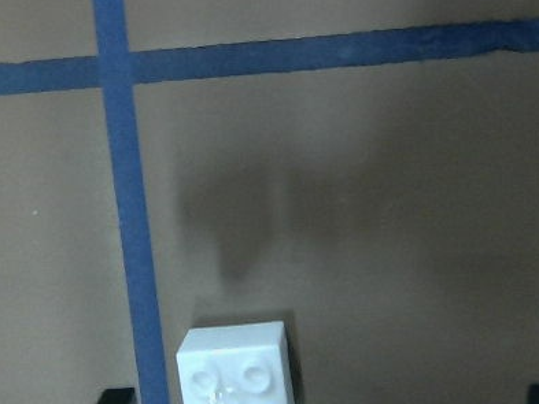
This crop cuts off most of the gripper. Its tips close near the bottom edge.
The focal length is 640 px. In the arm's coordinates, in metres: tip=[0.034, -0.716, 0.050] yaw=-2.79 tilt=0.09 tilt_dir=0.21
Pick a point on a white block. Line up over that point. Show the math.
White block: at (235, 378)
Where the gripper would land: (338, 327)
Error right in the picture ≈ -0.030 m
Error up in the picture ≈ -0.009 m
Picture right, in the arm's axes = (cos(yaw), sin(yaw)) = (cos(-2.79), sin(-2.79)) = (-0.939, -0.344)
Picture up, in the arm's axes = (-sin(yaw), cos(yaw)) = (0.344, -0.939)
Move = error right * picture right + error up * picture up = -0.030 * (-0.939, -0.344) + (-0.009) * (0.344, -0.939) = (0.025, 0.019) m
New position = tip + move = (0.034, -0.716) + (0.025, 0.019) = (0.059, -0.697) m
Length of the move = sqrt(0.025^2 + 0.019^2) = 0.031 m
Lined up before the move (within 0.02 m)? 0.031 >= 0.02, so no
